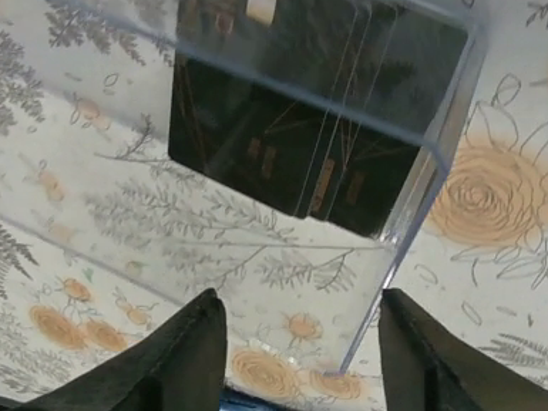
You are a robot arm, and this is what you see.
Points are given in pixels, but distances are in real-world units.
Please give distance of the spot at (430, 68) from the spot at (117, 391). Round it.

13cm.

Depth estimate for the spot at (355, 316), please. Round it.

26cm.

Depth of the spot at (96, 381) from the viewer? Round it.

9cm.

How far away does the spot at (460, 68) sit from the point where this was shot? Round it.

17cm.

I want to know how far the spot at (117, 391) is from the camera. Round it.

8cm.

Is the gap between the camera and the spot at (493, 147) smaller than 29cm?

Yes.

